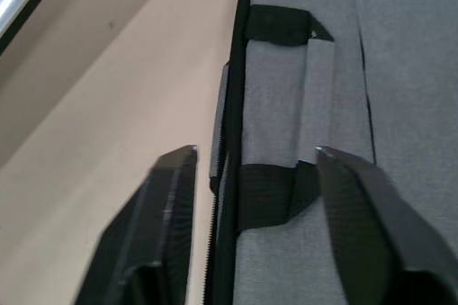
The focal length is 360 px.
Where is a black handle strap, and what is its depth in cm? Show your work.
Pixel: (271, 195)
Opposite edges: (275, 166), (278, 224)
Span in pixels = sqrt((278 - 275)^2 + (224 - 166)^2) = 58 px
Real span: about 3.3 cm
Depth = focal length * real span / span in pixels = 360 * 3.3 / 58 = 20.5 cm
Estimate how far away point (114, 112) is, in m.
0.259
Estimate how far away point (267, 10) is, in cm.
27.0
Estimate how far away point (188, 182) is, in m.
0.084
